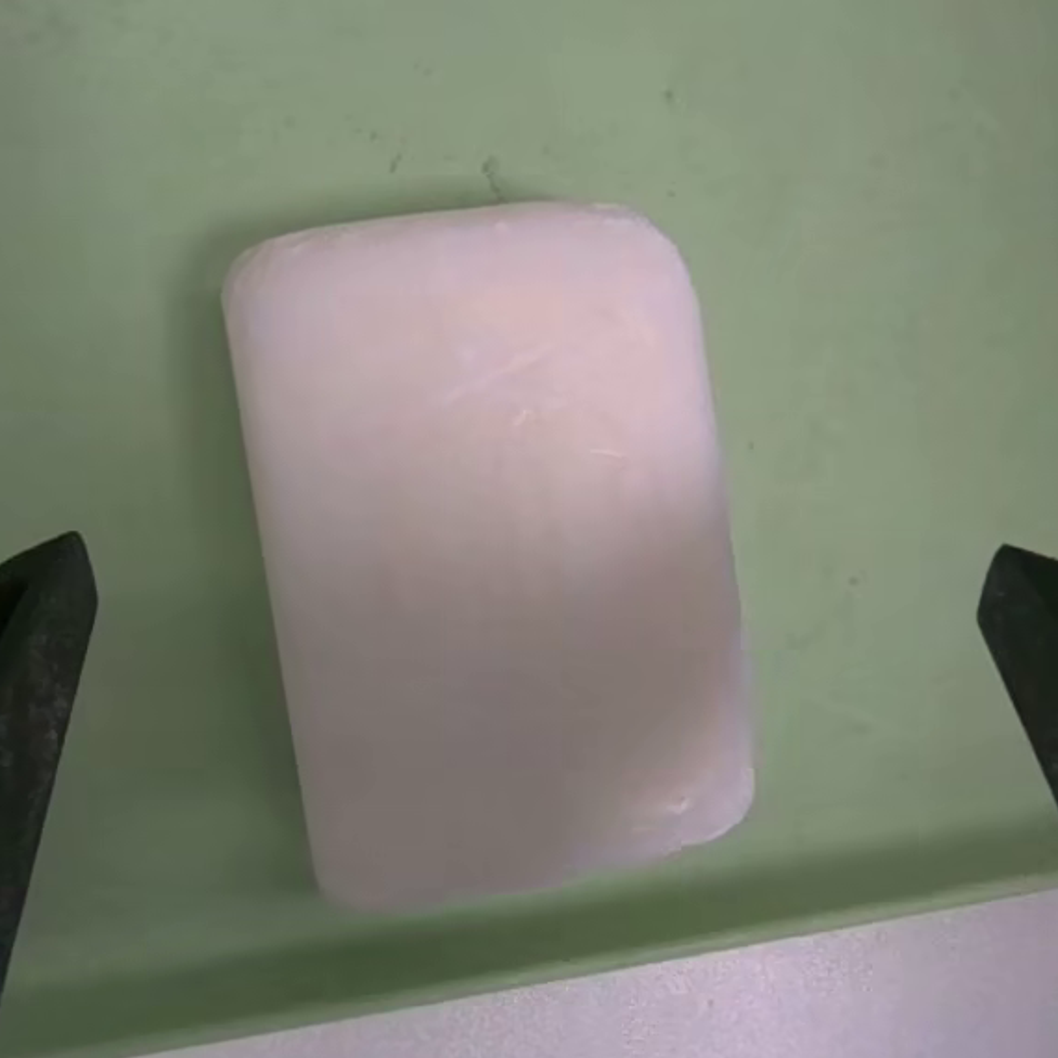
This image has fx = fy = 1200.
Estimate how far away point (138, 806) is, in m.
0.171
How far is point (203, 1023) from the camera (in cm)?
17.4
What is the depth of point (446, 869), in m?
0.152
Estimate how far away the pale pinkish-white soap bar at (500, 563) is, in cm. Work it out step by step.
Physical size ≈ 8.6 cm
Edges: (447, 211), (550, 885)
Size in the image = sqrt((550 - 447)^2 + (885 - 211)^2) = 682 px
Distance from the camera = focal length * physical size / size in the image = 1200 * 8.6 / 682 = 15.1 cm
